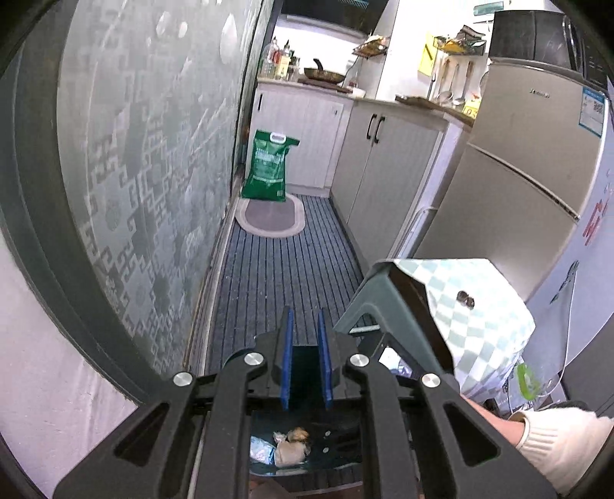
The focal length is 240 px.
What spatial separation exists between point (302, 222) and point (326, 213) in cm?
21.7

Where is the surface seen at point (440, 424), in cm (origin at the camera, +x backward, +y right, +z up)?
(-4.5, 3.8, -4.8)

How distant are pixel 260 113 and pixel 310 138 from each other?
1.122 feet

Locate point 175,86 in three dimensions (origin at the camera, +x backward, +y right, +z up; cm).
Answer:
(-22.6, -17.8, 23.1)

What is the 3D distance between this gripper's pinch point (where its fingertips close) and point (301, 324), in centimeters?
66.3

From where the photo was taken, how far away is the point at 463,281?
35.2 centimetres

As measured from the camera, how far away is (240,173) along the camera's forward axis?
1.39 metres

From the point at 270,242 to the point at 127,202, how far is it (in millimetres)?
891

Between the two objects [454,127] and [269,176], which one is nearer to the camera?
[454,127]

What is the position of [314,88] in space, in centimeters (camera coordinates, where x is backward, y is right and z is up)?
(-112.0, 5.7, 95.8)

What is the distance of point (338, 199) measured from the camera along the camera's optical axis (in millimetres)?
1399

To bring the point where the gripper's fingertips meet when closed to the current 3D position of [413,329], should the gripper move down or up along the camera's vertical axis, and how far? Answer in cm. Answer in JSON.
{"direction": "down", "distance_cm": 6.8}

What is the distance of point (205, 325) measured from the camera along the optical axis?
1.949ft

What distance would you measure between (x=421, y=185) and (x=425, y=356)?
56.0cm

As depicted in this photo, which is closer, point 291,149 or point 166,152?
point 166,152

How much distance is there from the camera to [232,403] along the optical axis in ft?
0.19

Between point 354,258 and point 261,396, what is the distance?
1.07m

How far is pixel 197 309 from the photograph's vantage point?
1.820 ft

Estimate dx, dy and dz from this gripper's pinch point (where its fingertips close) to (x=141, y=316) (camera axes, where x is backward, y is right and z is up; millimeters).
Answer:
(-111, -208, -44)

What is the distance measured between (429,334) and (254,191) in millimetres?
1271

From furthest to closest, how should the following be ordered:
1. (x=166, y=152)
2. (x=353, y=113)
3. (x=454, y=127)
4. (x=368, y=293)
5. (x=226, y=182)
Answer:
1. (x=353, y=113)
2. (x=226, y=182)
3. (x=454, y=127)
4. (x=368, y=293)
5. (x=166, y=152)

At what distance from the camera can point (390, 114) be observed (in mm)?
809

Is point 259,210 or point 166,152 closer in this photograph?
point 166,152

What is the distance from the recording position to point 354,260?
1.10 m

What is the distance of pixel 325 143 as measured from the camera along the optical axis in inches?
53.12

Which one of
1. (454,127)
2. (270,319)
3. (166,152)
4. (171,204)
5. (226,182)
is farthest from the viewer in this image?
(226,182)

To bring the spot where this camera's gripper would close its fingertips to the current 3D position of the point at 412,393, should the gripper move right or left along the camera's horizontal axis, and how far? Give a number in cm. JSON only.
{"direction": "right", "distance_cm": 3.8}
